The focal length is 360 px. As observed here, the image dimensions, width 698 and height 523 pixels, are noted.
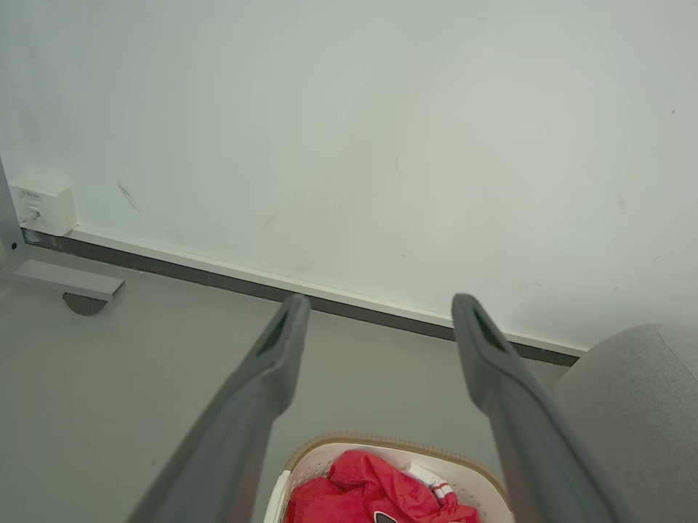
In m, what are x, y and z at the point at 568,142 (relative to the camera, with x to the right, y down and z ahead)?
(0.379, -0.206, 0.590)

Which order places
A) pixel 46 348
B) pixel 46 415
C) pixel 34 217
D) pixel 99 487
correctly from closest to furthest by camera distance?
pixel 99 487, pixel 46 415, pixel 46 348, pixel 34 217

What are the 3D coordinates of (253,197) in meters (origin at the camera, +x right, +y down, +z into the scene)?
(-0.178, -0.121, 0.690)

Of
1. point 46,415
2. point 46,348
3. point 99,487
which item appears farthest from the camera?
point 46,348

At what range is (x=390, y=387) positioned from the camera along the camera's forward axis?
0.705m

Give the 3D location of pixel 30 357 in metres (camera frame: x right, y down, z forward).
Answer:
(-0.518, 0.156, 0.584)

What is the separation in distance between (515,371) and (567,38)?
63.5 cm

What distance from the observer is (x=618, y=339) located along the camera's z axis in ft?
1.806

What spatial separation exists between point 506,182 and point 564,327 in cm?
42.5

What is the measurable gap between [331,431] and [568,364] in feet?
2.164

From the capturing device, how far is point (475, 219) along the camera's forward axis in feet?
2.234

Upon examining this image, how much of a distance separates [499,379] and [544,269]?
76.1 centimetres

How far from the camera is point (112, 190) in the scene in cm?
70.3

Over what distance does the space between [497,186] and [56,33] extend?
76.2cm

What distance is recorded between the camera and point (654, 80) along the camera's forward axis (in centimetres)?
52.6

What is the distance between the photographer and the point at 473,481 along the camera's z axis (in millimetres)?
450

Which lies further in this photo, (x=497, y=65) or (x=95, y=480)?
(x=497, y=65)

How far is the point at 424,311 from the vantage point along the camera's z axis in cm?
81.3

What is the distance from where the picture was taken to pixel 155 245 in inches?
30.00

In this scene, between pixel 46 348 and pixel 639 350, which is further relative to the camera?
pixel 46 348

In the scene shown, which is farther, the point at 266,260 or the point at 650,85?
the point at 266,260

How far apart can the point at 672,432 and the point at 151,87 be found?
91.8cm

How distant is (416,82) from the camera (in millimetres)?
562
